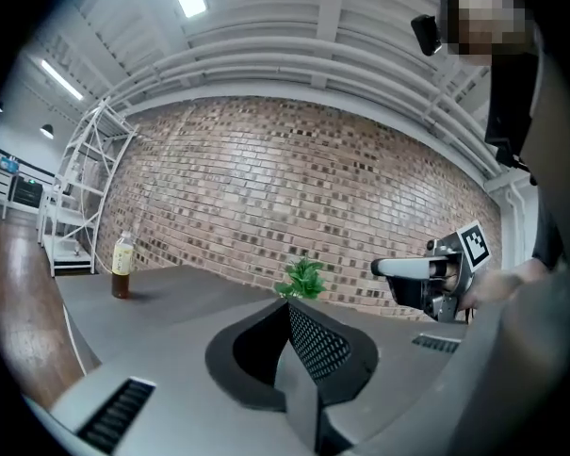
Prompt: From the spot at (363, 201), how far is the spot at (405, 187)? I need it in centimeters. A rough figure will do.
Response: 45 centimeters

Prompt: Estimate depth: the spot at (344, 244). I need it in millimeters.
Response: 883 millimeters

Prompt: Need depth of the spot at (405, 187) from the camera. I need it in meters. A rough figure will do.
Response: 0.92 meters

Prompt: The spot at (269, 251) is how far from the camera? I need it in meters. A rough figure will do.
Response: 0.89 meters

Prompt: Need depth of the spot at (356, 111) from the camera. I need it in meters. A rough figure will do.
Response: 1.01 meters

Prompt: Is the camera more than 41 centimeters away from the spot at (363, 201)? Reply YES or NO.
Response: YES

